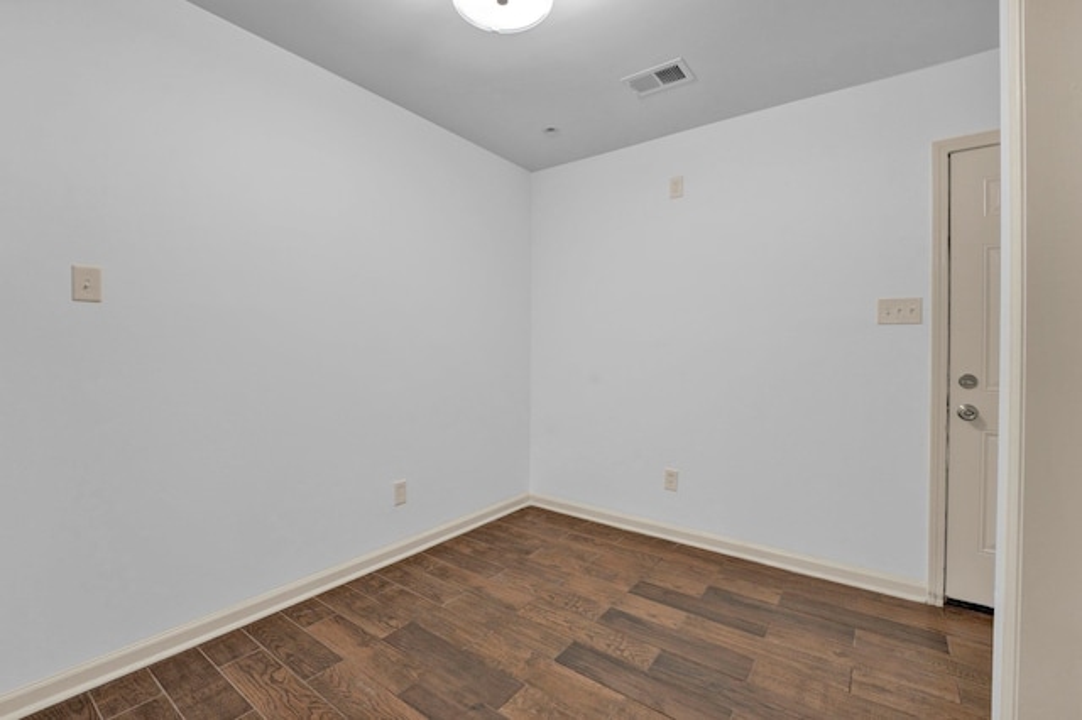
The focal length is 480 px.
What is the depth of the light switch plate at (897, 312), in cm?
224.6
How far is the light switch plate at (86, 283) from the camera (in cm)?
160.4
